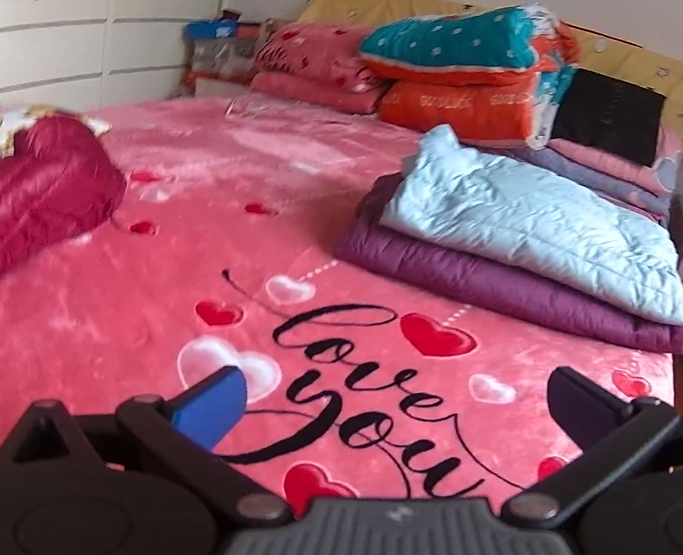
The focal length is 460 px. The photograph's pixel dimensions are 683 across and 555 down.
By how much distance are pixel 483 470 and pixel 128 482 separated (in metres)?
0.34

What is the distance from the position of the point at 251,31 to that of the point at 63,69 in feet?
3.61

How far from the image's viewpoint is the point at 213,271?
543 millimetres

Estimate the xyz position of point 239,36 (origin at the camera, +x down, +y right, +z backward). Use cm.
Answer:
(-136.1, -61.7, -235.8)

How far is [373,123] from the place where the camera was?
1535 mm

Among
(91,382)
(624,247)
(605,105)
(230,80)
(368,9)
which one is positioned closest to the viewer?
(91,382)

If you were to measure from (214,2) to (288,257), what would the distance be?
2693 mm

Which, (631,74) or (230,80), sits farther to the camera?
(230,80)

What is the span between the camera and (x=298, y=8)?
7.389 feet

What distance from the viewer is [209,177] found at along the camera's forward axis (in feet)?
2.71

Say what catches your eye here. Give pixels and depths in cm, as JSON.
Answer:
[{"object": "pink bed", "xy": [110, 324], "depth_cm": 42.1}]

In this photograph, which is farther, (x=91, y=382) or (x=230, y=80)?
(x=230, y=80)

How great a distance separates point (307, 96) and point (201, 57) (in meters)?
1.07

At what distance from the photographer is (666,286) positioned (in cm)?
48.8

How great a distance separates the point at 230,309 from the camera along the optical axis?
0.48 meters

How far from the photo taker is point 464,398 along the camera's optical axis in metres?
0.42

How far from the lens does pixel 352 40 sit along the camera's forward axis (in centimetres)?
165.2

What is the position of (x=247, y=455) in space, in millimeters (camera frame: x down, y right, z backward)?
(135, -74, -331)
